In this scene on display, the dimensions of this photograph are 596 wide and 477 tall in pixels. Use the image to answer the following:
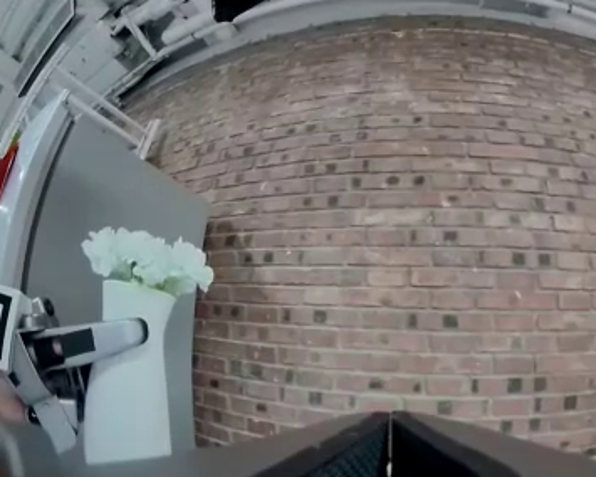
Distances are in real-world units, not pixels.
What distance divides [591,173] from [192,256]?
3.477 ft

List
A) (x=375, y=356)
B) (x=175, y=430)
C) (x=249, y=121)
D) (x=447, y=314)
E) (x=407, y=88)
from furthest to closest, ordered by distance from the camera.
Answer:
1. (x=249, y=121)
2. (x=407, y=88)
3. (x=175, y=430)
4. (x=375, y=356)
5. (x=447, y=314)

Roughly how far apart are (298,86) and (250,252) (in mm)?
714

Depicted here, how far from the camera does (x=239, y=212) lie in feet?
3.105

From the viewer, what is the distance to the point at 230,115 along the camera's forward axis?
1.157 meters

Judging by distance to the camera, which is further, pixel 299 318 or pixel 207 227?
pixel 207 227

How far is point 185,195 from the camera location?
815 mm

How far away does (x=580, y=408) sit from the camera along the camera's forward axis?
290 millimetres

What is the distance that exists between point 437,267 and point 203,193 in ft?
2.968

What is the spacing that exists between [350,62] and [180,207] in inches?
33.69

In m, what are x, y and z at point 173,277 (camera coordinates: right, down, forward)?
(-0.123, 0.035, 0.255)

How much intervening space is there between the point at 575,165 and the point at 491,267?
1.617 ft

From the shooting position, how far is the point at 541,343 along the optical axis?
0.409 m

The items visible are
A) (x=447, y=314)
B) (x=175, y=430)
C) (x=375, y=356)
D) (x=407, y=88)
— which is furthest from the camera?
(x=407, y=88)

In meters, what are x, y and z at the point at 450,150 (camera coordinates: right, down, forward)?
(0.453, -0.298, 0.687)

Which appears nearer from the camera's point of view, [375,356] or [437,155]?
[375,356]

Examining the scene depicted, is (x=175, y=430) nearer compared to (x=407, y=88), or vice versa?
(x=175, y=430)

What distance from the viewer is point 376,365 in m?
0.596

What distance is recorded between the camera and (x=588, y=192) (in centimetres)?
44.8

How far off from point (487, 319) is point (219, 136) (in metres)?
1.223

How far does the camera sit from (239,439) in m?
0.711

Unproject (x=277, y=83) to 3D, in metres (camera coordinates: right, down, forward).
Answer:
(-0.123, -0.682, 1.110)

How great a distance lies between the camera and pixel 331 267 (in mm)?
735
